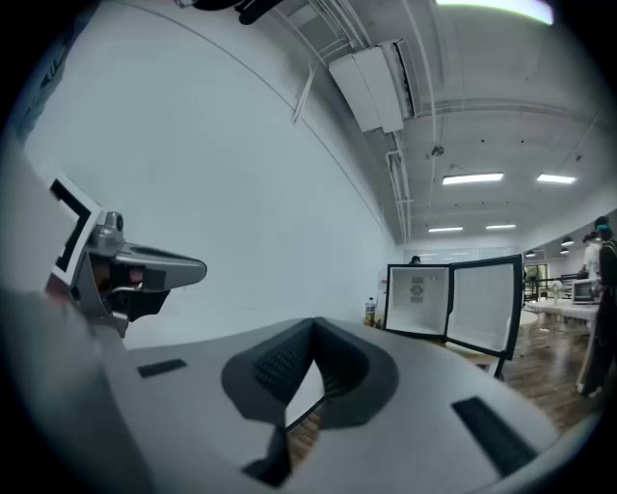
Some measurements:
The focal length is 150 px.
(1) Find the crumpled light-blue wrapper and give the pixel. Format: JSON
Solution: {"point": null}
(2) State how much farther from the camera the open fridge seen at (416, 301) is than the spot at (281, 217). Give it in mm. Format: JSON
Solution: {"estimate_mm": 219}
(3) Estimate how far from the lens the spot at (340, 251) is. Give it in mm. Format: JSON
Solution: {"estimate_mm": 1229}
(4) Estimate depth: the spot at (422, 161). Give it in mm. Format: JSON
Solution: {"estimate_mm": 2478}
